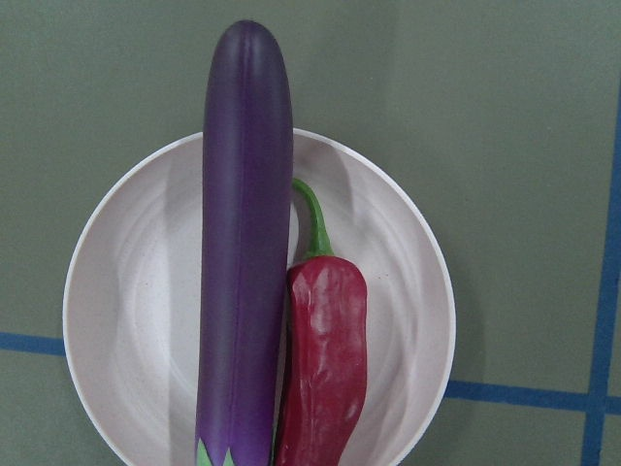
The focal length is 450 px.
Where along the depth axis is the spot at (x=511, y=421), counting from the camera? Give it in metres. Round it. About 0.25 m
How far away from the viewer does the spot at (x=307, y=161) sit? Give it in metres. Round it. About 0.23 m
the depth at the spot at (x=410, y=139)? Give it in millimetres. About 247 mm
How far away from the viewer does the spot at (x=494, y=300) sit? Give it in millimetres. About 245 mm
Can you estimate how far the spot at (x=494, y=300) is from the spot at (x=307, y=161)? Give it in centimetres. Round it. About 13 cm
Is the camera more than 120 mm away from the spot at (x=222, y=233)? Yep
